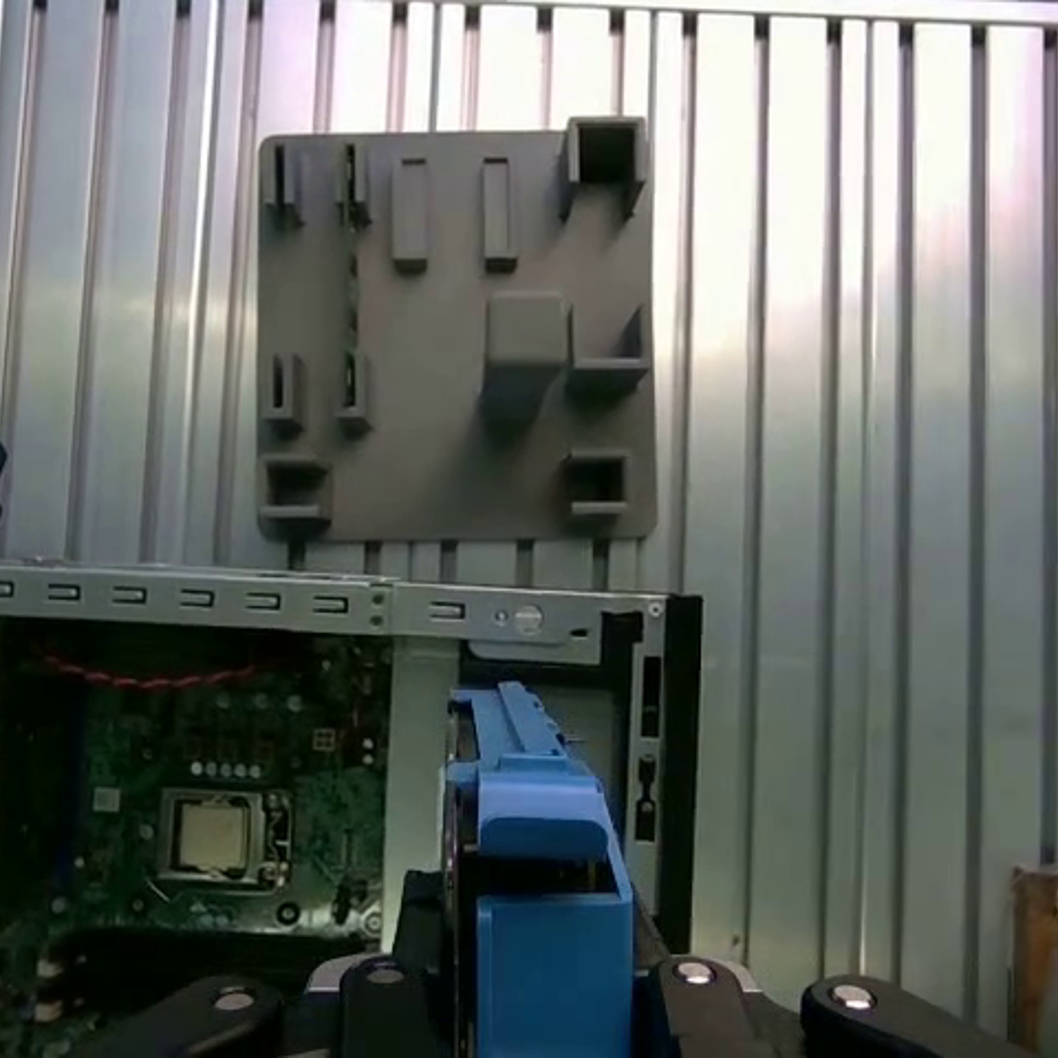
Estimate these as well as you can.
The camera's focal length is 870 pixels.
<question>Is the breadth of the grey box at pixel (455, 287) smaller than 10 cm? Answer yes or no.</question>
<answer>No</answer>
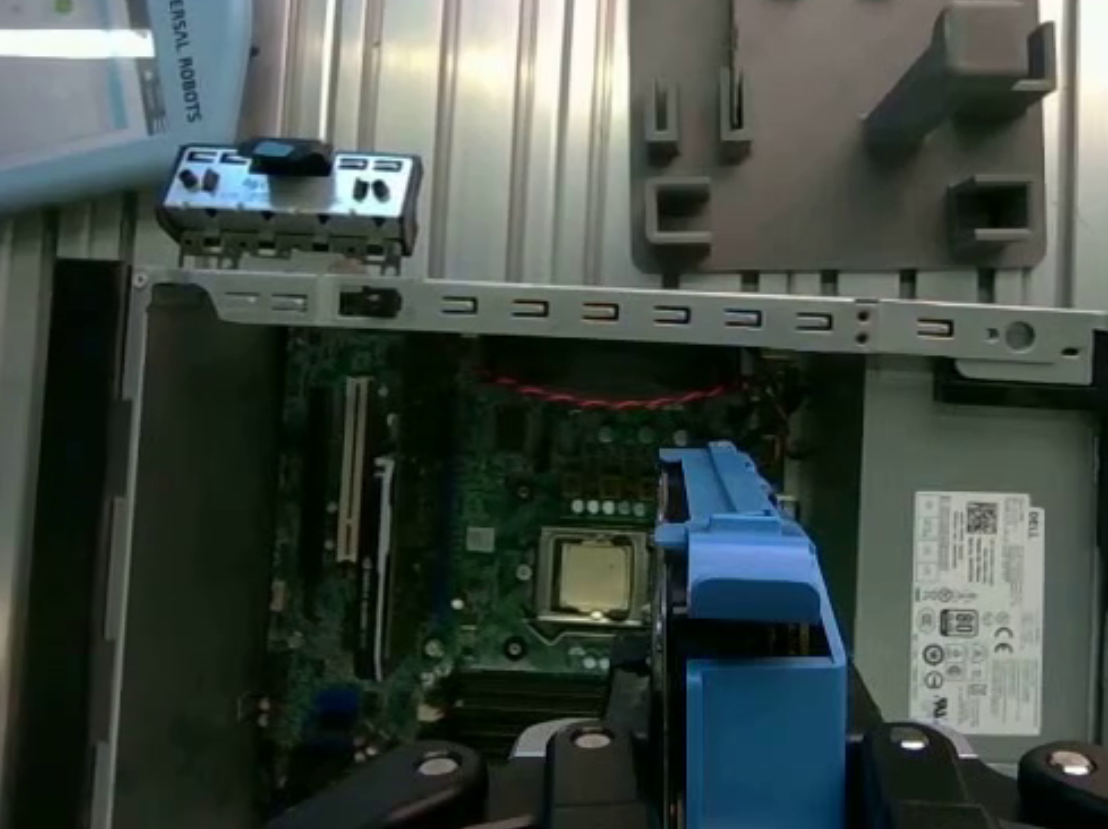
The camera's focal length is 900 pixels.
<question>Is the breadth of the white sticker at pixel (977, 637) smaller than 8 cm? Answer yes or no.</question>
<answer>Yes</answer>
